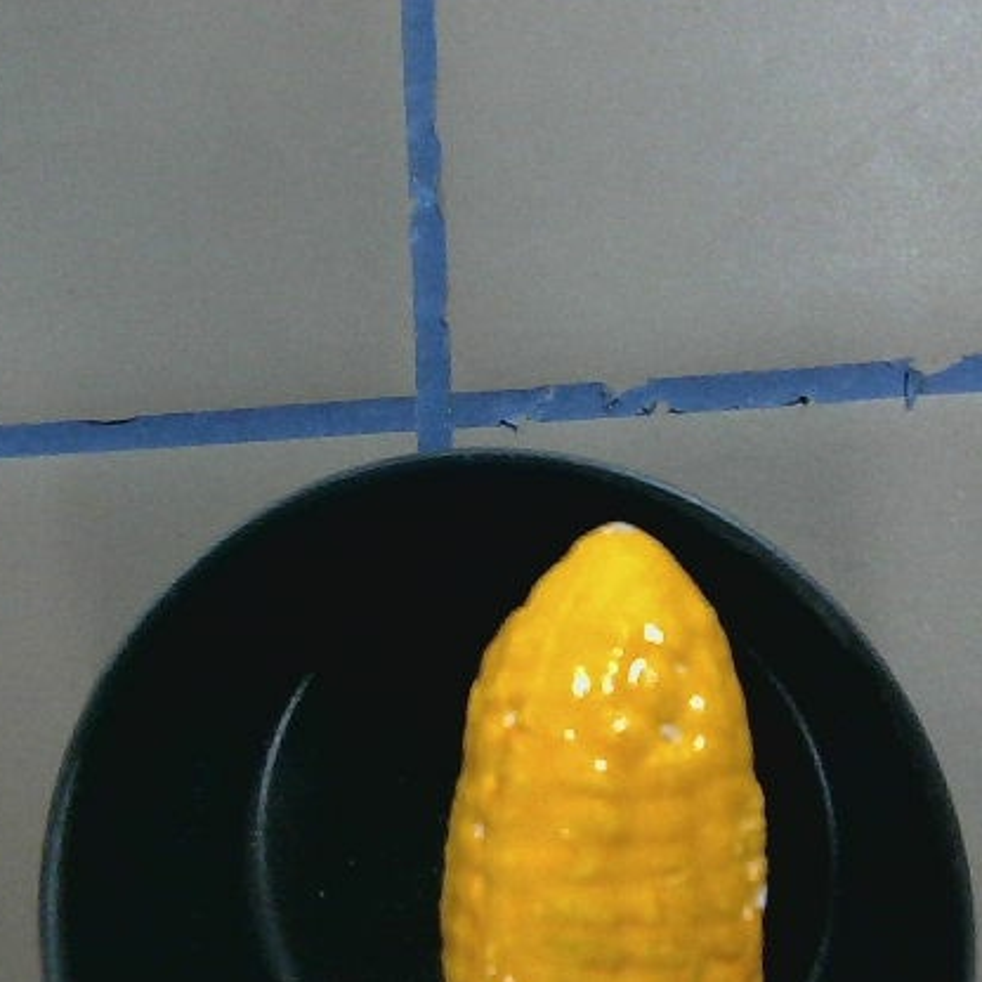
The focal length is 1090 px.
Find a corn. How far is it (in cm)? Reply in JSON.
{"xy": [605, 841], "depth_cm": 16.8}
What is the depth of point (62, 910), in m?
0.222
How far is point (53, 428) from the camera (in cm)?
32.7
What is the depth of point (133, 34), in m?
0.336
